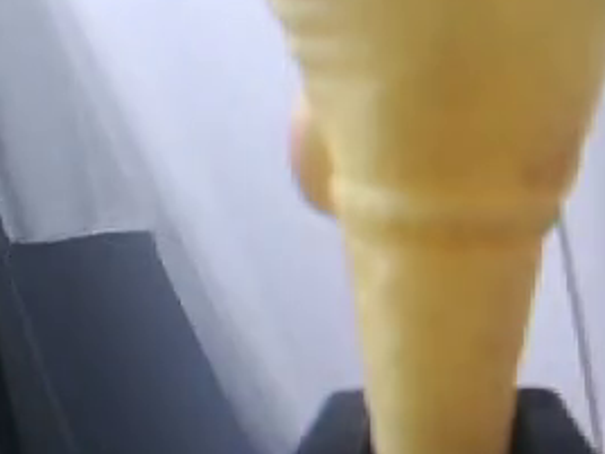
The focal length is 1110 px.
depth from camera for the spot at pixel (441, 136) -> ~0.094 meters.
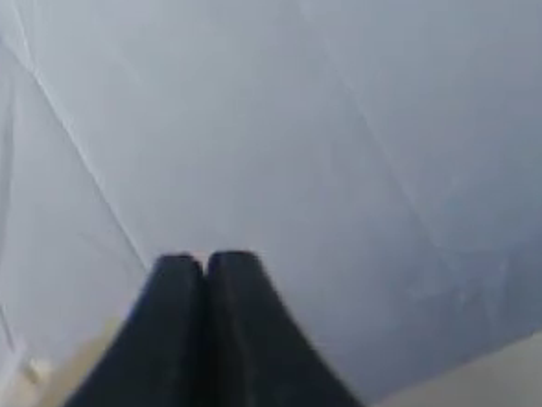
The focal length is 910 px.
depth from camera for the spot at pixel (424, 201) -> ~0.801 meters.
